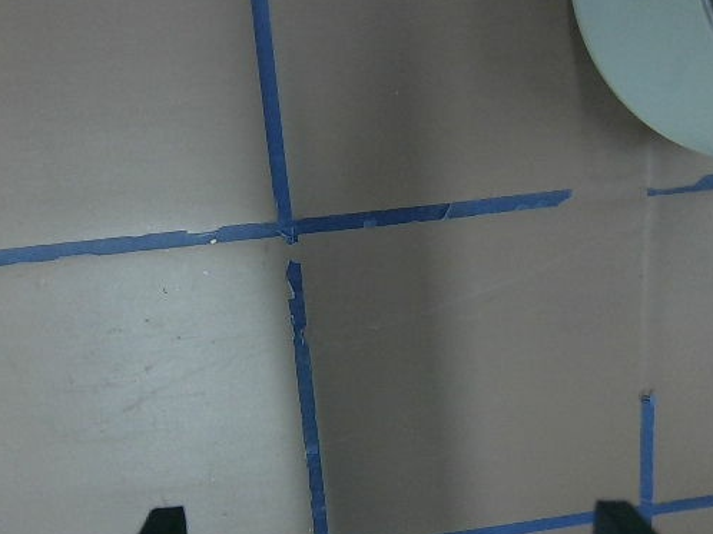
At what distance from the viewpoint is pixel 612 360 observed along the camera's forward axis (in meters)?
0.47

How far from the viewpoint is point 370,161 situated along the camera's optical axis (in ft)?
1.37

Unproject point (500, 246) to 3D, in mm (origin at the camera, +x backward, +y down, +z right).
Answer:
(-438, -13, 94)

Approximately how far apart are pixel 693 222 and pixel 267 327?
0.29m

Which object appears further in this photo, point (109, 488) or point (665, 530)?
point (665, 530)

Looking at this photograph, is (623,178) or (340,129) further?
(623,178)

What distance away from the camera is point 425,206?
0.43 metres

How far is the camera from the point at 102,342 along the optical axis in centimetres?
42.1

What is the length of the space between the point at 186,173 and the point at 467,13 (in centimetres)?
19.5

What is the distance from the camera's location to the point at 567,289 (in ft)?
1.48

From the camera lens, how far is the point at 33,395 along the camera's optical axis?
42.4 centimetres

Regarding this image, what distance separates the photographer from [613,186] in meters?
0.44

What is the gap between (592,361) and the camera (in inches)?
18.24

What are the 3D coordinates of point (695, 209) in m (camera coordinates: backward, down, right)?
(-0.448, -0.038, 0.224)

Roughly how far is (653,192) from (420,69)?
0.17 metres

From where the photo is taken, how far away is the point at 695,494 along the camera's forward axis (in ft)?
1.63

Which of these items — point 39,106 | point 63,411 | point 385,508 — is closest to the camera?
point 39,106

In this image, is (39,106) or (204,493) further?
(204,493)

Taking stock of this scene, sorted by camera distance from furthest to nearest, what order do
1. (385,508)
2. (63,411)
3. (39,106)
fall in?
1. (385,508)
2. (63,411)
3. (39,106)

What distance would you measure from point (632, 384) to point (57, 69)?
42.6 centimetres

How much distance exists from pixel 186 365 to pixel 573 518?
302mm

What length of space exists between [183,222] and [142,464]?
0.554 ft

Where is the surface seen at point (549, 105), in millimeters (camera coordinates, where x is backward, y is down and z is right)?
(-422, -101, 120)
